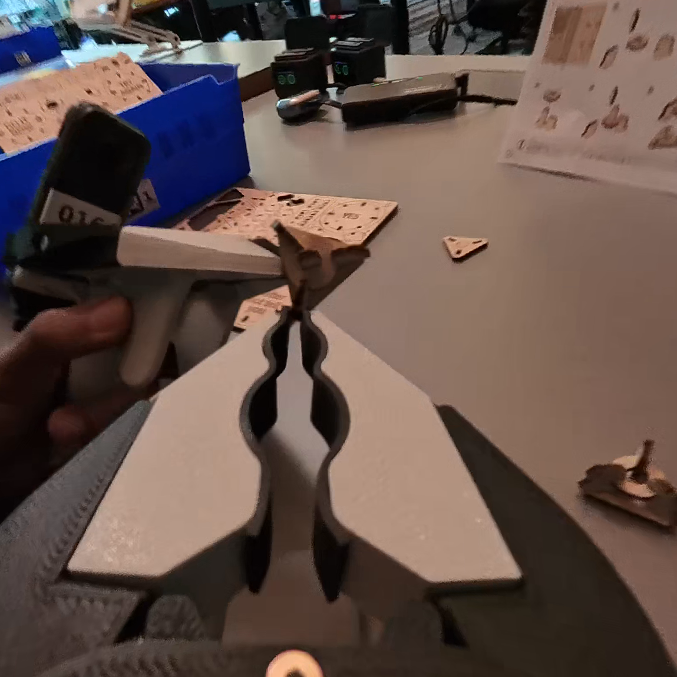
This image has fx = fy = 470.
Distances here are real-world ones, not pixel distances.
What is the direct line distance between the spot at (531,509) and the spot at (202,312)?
155mm
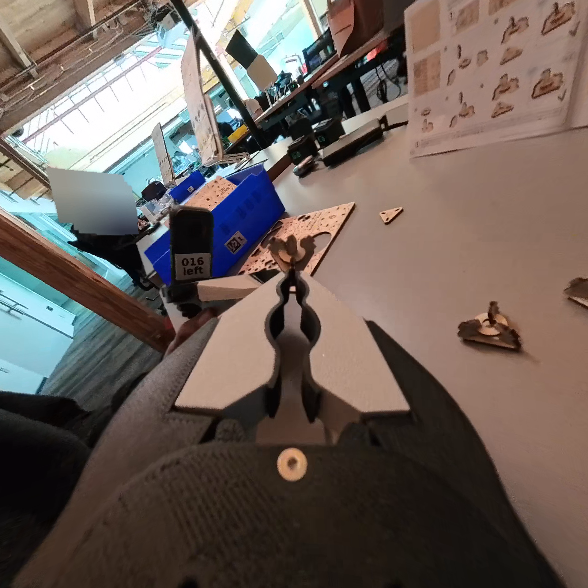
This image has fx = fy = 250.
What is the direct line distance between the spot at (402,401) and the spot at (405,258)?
216mm
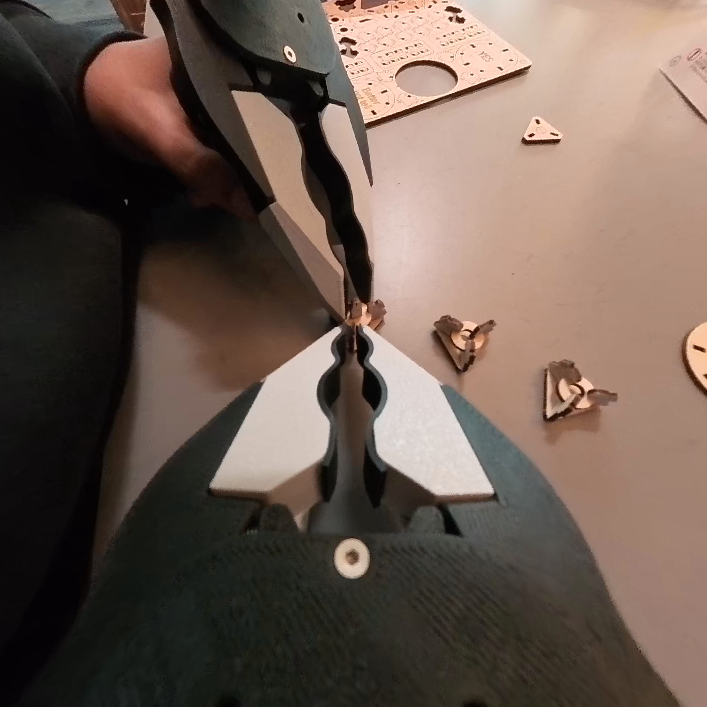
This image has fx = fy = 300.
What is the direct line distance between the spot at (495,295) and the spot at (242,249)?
165mm
